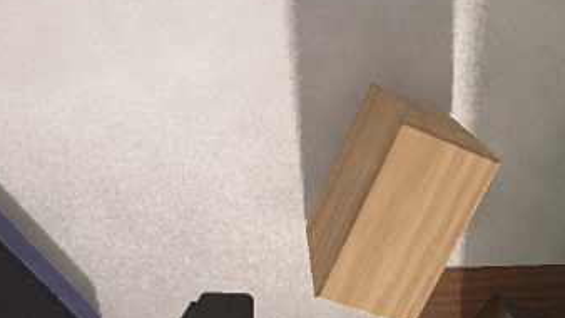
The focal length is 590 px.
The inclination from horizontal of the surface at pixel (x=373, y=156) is 89°.
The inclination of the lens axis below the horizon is 71°.
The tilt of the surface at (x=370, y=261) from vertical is 90°.
